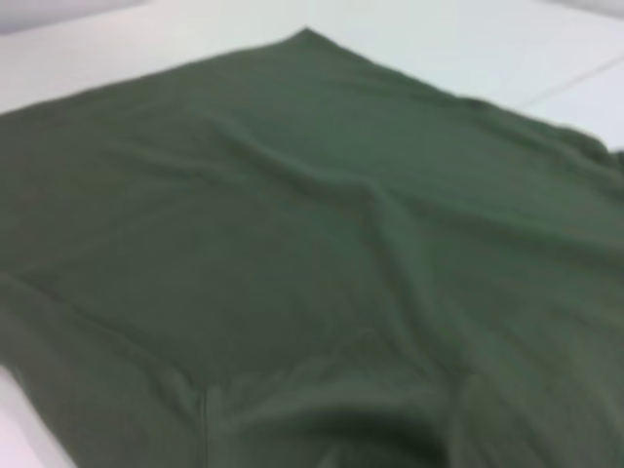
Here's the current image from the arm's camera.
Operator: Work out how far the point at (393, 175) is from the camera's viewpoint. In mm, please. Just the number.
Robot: 467
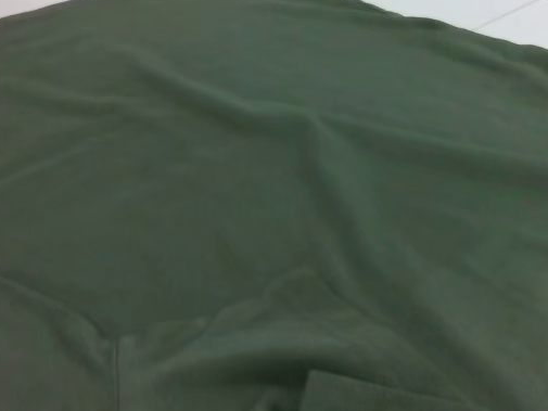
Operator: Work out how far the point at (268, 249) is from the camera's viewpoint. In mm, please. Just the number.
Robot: 335
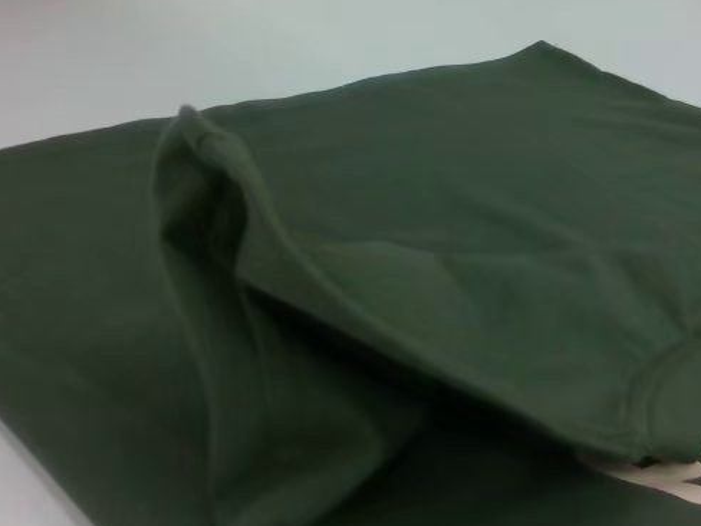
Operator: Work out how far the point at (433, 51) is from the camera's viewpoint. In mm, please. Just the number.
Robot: 695
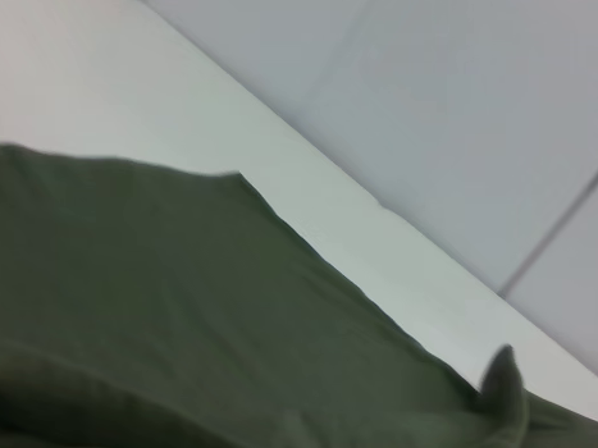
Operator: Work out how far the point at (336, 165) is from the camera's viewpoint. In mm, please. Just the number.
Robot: 1069
